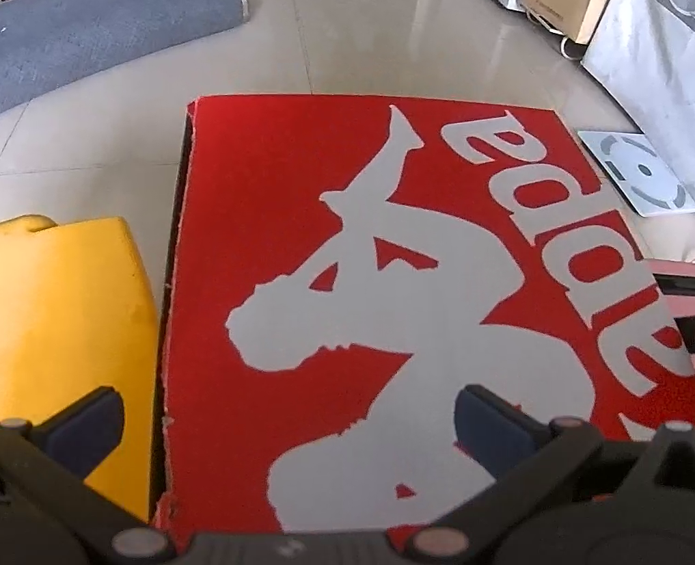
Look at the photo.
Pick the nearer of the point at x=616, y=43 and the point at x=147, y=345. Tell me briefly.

Going with the point at x=147, y=345.

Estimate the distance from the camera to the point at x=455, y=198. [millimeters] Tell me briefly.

The camera is 252 millimeters from the point at x=455, y=198.

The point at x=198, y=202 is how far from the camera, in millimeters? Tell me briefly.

Roughly 228 millimeters.

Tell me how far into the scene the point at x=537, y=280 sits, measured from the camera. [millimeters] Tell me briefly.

Roughly 226 millimeters from the viewpoint.

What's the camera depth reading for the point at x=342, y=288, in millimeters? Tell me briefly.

Somewhere near 211 millimeters.

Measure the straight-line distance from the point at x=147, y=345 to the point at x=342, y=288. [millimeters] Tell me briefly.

They're about 165 millimeters apart.

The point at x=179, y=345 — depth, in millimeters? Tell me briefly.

The point at x=179, y=345 sits about 183 millimeters away.

